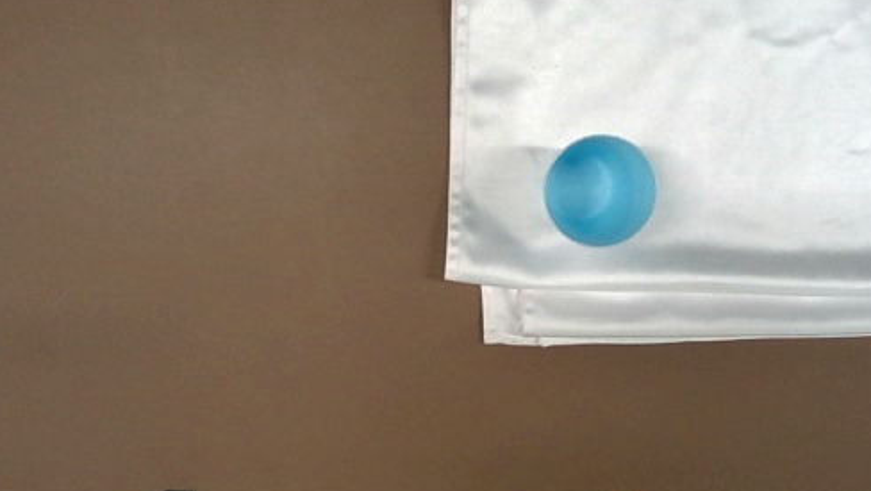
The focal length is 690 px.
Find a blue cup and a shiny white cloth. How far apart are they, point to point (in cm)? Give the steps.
Blue cup: at (602, 181), depth ≈ 44.5 cm
Shiny white cloth: at (788, 24), depth ≈ 52.2 cm
Difference across the image ≈ 20.6 cm
Depth difference = 52.2 - 44.5 = 7.7 cm
Distance = √(difference across the image² + depth difference²) = √(20.6² + 7.7²) = 22.0 cm
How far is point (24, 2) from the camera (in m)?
0.53
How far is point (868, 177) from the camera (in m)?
0.54
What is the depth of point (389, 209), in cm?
55.2
